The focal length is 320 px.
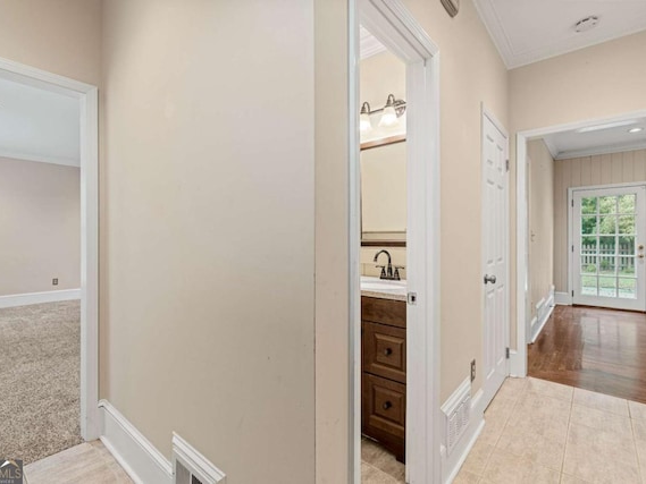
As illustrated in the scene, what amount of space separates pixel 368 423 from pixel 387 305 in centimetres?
72

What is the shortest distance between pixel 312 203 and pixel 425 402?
3.87ft

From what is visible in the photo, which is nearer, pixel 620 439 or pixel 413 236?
pixel 413 236

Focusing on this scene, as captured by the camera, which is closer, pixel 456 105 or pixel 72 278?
pixel 456 105

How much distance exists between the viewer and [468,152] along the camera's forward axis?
193 cm

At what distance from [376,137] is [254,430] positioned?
6.86 ft

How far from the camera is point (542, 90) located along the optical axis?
2859 mm

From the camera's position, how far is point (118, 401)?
173 centimetres

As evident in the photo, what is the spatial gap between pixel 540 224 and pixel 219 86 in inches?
199

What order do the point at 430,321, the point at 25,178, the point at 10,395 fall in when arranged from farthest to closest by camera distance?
the point at 25,178
the point at 10,395
the point at 430,321

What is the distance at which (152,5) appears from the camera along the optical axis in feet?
4.80

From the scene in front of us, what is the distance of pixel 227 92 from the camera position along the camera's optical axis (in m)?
1.08

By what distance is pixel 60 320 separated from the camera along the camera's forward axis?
452 cm

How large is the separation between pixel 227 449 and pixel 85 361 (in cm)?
126

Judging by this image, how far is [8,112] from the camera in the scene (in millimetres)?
3749

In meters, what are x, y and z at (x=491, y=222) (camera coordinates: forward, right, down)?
(2.39, 1.23, -0.14)

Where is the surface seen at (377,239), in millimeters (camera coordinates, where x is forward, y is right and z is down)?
(2438, 409, -16)

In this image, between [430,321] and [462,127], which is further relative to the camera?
[462,127]

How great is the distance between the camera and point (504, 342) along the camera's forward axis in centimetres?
279

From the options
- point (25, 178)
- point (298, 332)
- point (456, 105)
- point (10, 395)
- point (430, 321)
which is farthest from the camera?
point (25, 178)

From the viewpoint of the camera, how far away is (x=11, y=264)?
212 inches

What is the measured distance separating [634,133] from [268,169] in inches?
238

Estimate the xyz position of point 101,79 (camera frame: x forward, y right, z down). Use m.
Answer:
(1.83, -1.30, -0.95)
